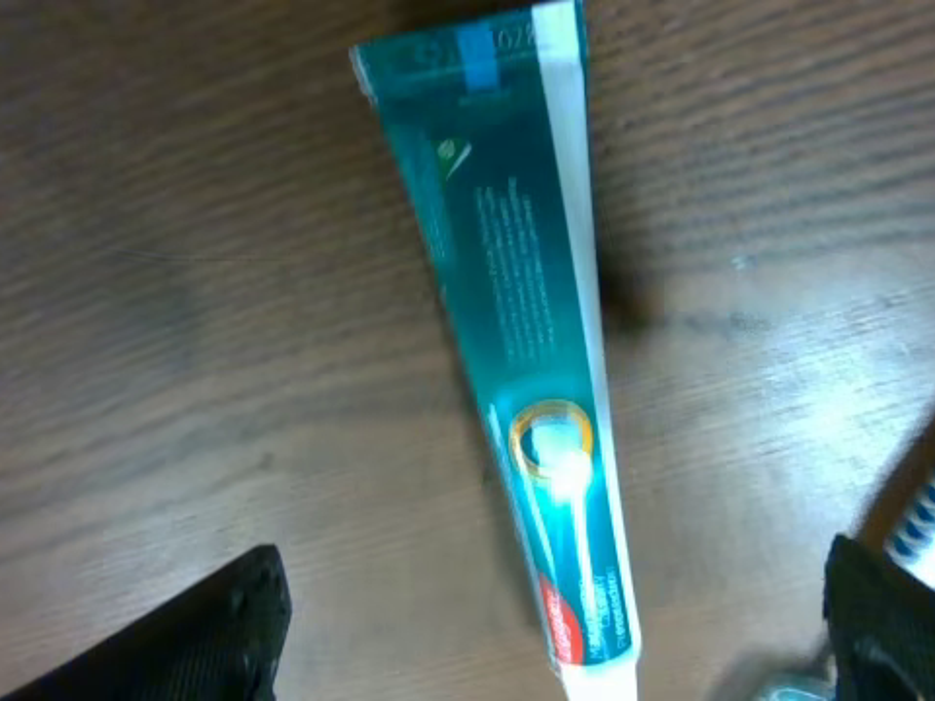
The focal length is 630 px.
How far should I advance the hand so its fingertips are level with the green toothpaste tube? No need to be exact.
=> 0.03 m
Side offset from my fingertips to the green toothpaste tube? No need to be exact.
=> 0.01 m left
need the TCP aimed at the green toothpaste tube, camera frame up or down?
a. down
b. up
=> b. up
